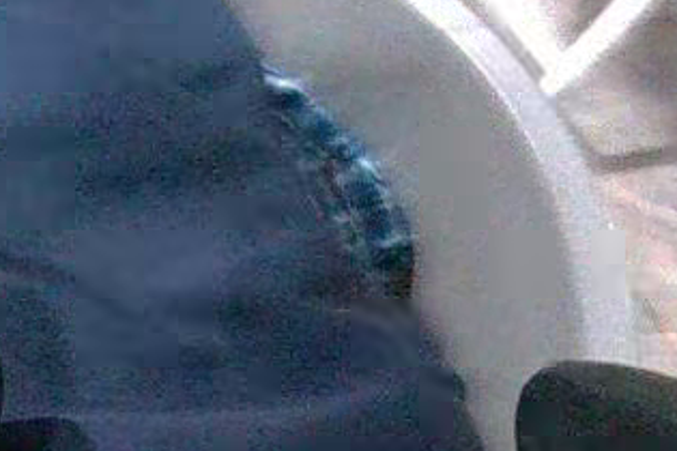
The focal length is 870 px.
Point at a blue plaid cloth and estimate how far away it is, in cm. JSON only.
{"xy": [353, 194], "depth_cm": 30.7}
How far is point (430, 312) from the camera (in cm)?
30.0
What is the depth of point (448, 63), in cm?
25.9
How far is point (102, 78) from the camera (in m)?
0.162
